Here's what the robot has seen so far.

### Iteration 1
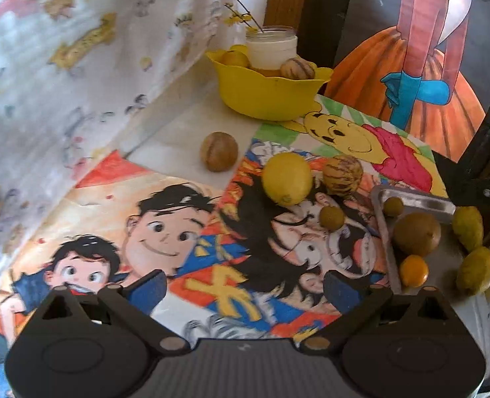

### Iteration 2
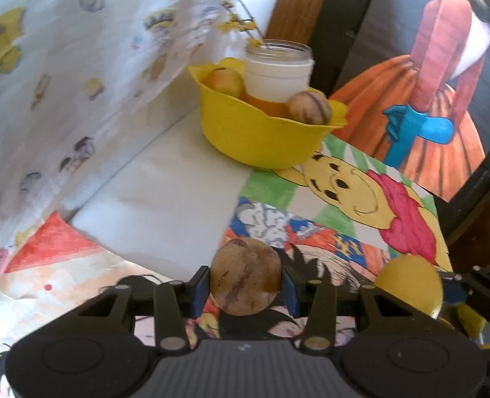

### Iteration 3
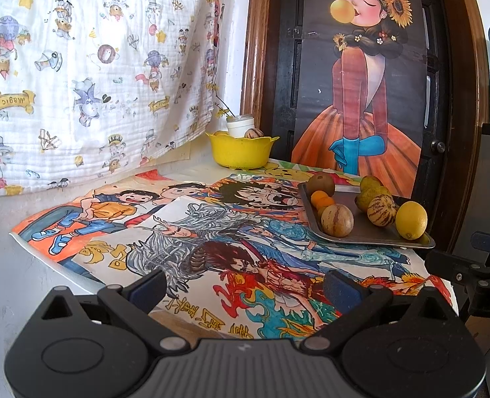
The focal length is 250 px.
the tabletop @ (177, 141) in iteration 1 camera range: 0.335 m
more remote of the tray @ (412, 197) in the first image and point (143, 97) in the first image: the tray @ (412, 197) in the first image
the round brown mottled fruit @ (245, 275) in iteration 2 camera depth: 0.130 m
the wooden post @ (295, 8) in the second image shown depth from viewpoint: 0.316 m
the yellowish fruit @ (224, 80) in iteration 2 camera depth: 0.273 m
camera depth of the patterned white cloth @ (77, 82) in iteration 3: 0.264 m
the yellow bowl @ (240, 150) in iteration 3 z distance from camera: 0.663 m
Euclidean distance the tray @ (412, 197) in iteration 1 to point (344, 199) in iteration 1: 0.116 m
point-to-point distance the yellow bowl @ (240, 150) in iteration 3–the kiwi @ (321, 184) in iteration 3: 0.291 m
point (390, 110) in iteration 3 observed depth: 0.882 m
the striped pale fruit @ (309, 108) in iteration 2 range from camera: 0.234 m
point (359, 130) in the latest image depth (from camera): 0.945 m
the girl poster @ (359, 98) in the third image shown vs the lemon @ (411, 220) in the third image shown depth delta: 0.603 m
